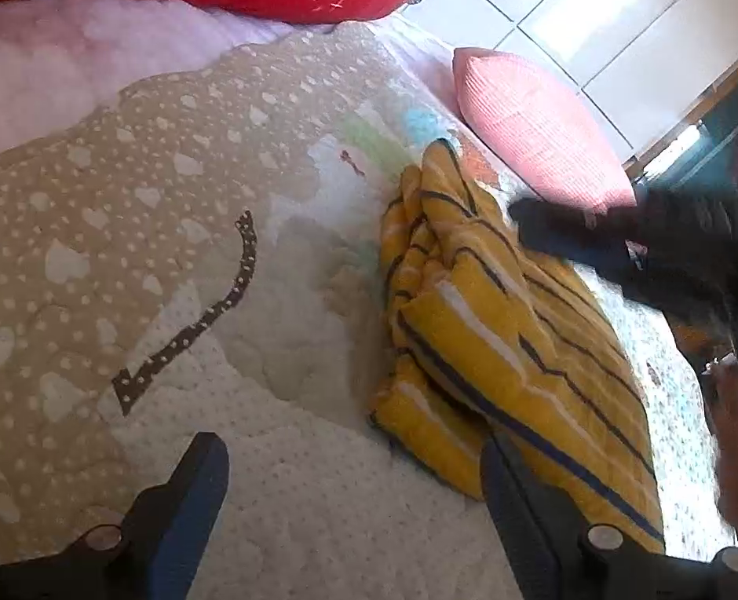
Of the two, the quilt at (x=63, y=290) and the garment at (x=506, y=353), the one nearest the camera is the quilt.
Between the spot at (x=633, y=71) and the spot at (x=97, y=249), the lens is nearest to the spot at (x=97, y=249).
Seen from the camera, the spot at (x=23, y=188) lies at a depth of 0.149m.
